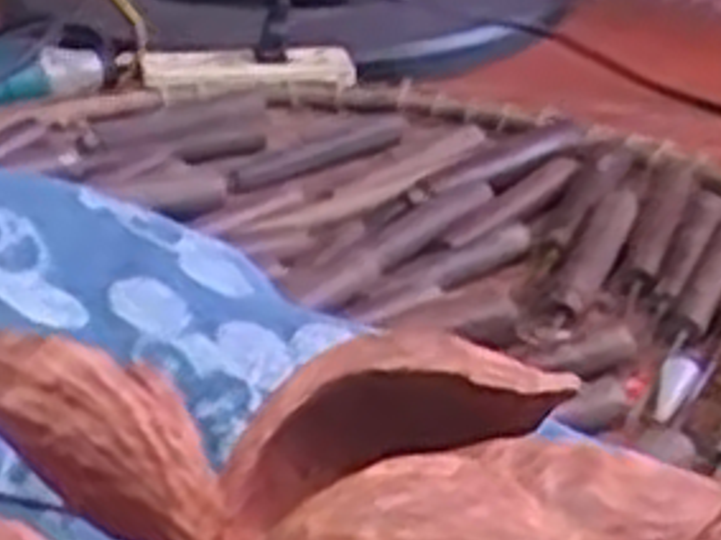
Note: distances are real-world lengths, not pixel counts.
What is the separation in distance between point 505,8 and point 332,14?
0.347 ft

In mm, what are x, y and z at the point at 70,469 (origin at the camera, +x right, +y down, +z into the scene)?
(-34, 23, 192)

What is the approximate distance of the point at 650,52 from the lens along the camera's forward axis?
1.055 meters

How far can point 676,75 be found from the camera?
101.3 cm

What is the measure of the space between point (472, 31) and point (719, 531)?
86.7 centimetres

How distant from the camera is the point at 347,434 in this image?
7.61 inches

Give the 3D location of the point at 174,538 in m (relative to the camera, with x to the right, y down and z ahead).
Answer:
(-0.021, 0.031, 0.188)

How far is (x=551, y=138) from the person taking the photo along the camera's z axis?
0.890m

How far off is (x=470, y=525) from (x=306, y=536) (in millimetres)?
17

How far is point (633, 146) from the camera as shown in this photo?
86.1 cm

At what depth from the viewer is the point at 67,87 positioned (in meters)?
0.964

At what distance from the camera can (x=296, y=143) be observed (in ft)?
3.114

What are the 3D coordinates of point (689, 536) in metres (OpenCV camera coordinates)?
(0.034, 0.027, 0.171)

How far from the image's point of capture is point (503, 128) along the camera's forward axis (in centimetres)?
91.8

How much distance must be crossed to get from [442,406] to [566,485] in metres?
0.021

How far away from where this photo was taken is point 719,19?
1.104m

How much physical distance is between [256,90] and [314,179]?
0.333ft
